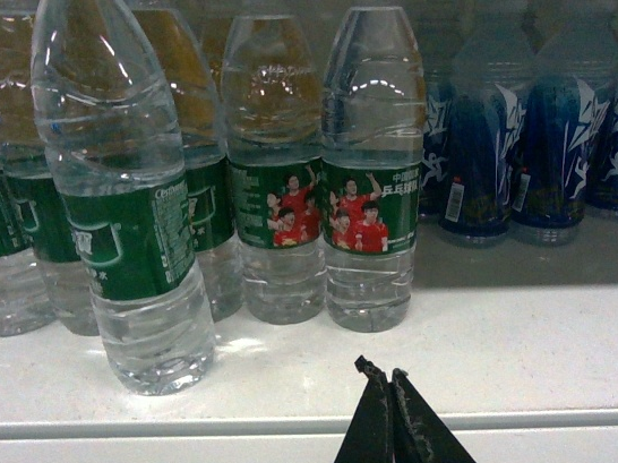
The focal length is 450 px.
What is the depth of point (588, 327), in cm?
32.3
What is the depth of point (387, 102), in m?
0.25
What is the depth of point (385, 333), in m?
0.32
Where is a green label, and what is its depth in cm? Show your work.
Location: (132, 237)
Edges: (124, 193), (140, 297)
Apparent size = √((140 − 124)² + (297 − 193)²) = 105 px
Actual size ≈ 5.2 cm
Depth = focal length × actual size ÷ apparent size = 450 × 5.2 ÷ 105 = 22.3 cm
